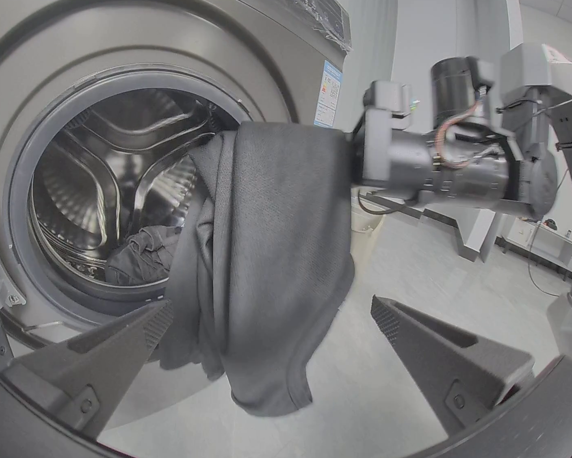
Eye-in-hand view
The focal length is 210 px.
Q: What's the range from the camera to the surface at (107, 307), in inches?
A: 8.5 inches
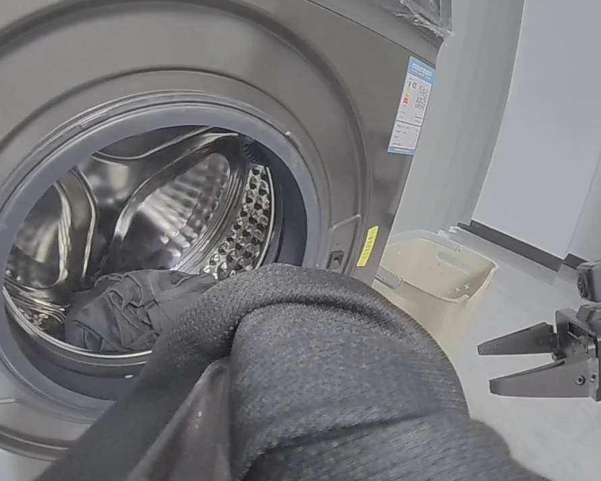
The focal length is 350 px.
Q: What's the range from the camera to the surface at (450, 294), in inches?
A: 39.5 inches
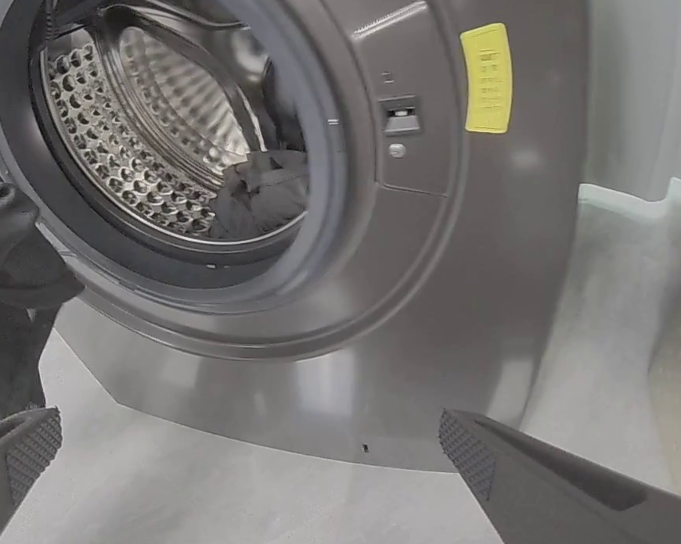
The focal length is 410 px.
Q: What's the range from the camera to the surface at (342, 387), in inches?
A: 15.7 inches
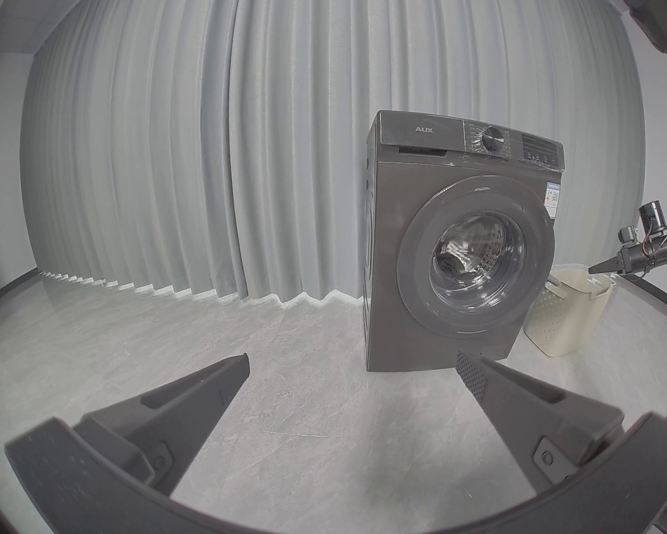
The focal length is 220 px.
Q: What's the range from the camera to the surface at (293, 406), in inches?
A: 25.7 inches
